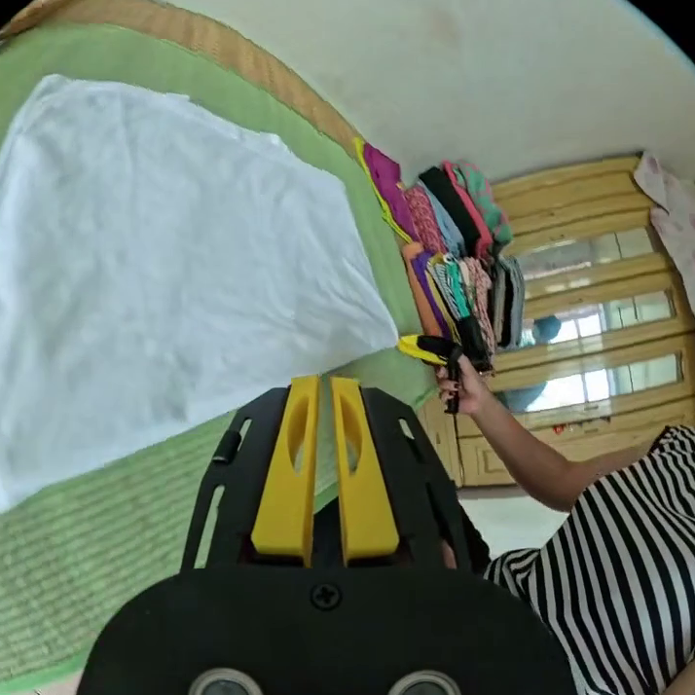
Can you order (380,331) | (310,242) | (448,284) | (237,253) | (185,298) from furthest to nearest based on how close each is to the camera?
(448,284), (380,331), (310,242), (237,253), (185,298)

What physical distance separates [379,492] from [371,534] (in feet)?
0.045

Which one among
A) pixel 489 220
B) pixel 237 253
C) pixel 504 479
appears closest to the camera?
pixel 237 253

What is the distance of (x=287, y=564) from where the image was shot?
0.175ft

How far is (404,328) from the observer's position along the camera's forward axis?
2.231ft

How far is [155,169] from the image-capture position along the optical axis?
19.6cm

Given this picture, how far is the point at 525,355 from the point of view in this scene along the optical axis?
1460mm

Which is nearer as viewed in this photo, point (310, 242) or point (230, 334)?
point (230, 334)

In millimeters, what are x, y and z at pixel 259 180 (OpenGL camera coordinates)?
(-114, 233, -334)

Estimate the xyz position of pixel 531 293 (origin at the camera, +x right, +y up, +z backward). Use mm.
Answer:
(1079, 350, -1421)

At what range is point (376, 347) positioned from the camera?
1.607ft

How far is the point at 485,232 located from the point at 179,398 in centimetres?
135.7

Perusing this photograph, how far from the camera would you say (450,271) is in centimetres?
85.3

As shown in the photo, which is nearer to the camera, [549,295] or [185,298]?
[185,298]

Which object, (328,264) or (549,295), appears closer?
(328,264)

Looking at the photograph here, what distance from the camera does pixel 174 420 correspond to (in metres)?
0.173

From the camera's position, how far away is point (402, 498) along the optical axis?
0.224ft

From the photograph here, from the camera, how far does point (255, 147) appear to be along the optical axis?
13.60 inches

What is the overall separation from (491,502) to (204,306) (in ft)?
6.698

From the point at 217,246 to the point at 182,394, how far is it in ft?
0.486

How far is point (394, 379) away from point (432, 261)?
52.5 cm

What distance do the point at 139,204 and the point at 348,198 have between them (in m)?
0.534

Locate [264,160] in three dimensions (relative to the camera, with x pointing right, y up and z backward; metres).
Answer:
(-0.117, 0.286, -0.355)
